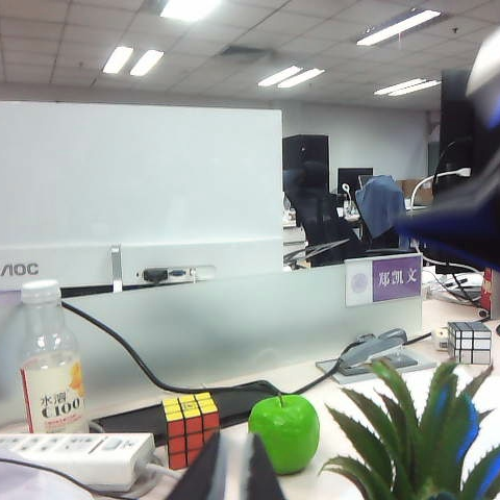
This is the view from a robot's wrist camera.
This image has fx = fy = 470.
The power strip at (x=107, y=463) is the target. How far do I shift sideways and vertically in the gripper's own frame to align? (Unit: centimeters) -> Left: 16.2 centimeters, down: 32.5 centimeters
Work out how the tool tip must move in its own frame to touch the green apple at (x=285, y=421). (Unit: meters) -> Right: 0.011 meters, down: 0.312 meters, forward: 0.279 meters
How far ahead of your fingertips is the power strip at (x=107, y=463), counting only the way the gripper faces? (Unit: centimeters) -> 23.9 centimeters
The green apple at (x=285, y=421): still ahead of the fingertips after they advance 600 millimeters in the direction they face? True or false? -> False
